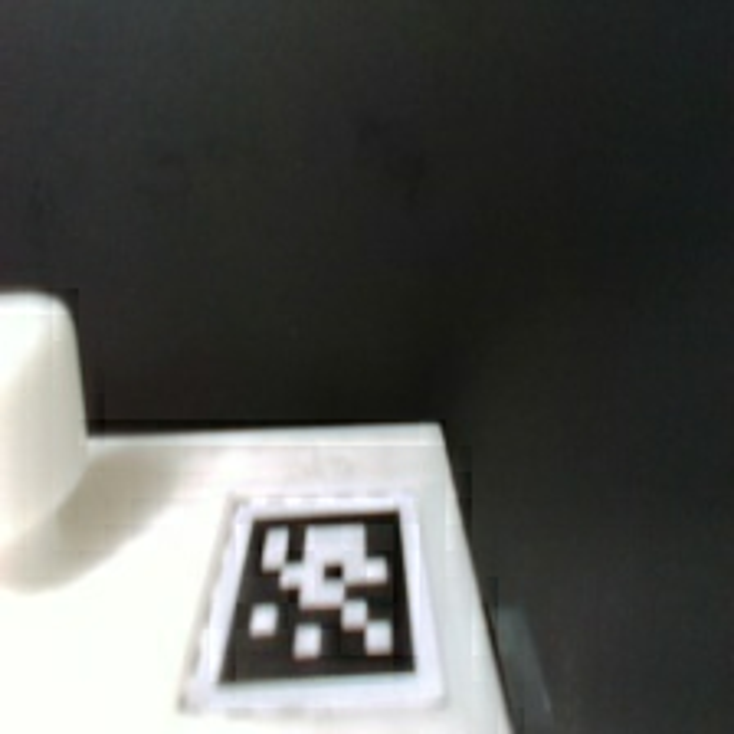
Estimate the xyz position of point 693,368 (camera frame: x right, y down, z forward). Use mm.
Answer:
(64, 1, 103)

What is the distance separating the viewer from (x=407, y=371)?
10.1 centimetres

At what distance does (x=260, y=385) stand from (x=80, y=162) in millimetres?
39

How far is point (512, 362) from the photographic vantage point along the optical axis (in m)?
0.102

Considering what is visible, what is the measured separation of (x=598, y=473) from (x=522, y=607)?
2.2 centimetres

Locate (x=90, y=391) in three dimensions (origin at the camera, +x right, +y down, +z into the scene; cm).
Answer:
(-5.4, 0.3, 9.9)

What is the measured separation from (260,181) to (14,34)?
0.044 metres

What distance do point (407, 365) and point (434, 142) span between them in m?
0.024

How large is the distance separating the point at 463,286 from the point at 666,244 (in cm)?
3.9

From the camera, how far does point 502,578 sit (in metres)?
0.108

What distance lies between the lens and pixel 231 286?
97 mm

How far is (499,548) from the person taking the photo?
0.107 meters

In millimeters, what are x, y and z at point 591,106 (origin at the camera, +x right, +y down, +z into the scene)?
(40, -26, 95)

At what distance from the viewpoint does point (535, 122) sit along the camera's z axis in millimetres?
95

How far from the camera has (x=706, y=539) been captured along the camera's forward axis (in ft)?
0.357

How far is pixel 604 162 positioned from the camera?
0.318ft

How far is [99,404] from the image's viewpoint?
9.9 centimetres

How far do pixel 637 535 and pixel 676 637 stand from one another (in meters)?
0.017
